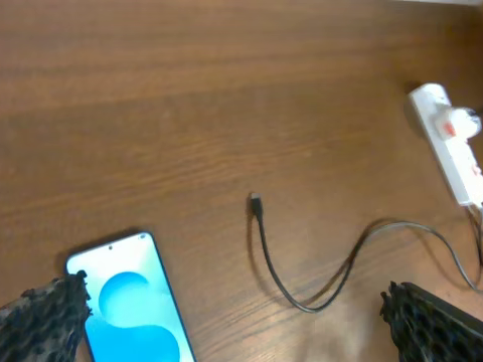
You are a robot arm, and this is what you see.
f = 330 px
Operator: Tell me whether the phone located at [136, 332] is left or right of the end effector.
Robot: left
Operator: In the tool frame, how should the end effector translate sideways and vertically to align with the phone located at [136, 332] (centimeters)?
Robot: 8.8 to the left, 16.0 down
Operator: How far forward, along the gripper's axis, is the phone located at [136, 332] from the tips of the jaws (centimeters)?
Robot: 11.7
